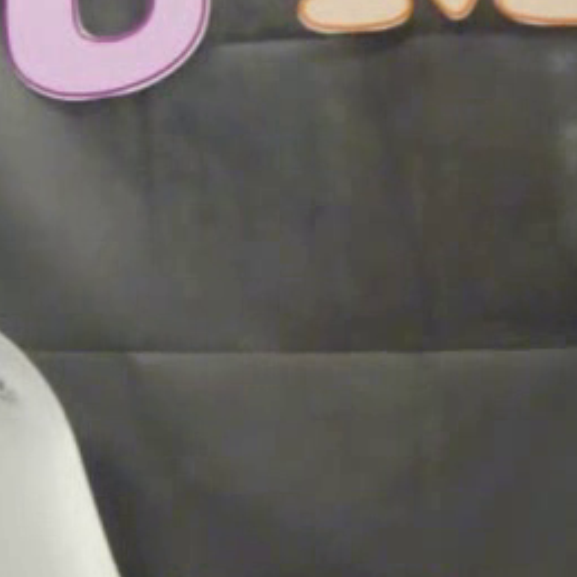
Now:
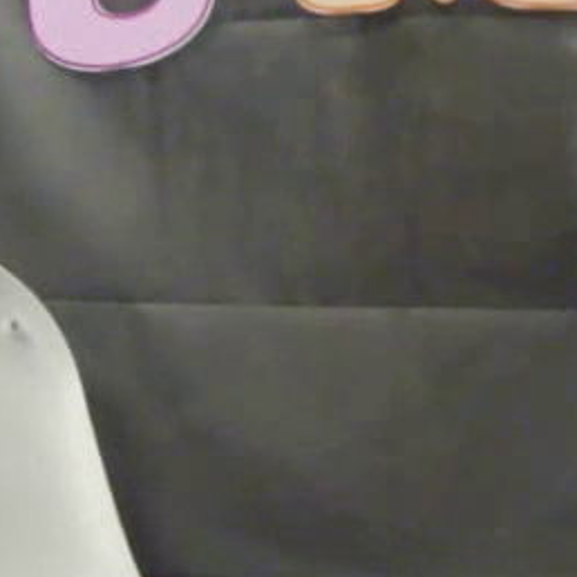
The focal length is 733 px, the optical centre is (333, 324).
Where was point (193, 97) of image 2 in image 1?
[184, 126]
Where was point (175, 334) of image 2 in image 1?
[174, 385]
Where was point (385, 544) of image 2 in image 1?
out of view
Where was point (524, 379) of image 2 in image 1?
[551, 421]
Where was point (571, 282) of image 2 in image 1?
out of view
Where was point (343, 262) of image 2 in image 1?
[354, 302]
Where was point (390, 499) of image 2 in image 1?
[412, 552]
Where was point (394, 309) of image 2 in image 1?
[412, 351]
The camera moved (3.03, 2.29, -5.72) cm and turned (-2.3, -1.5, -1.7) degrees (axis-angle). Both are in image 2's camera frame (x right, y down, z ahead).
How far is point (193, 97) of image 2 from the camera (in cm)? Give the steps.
Same point in image 1: (184, 126)
Lens distortion: too large to triangulate
Depth ≈ 76.7 cm
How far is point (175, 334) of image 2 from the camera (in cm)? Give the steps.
Same point in image 1: (174, 385)
Lens distortion: too large to triangulate
Depth ≈ 79.7 cm
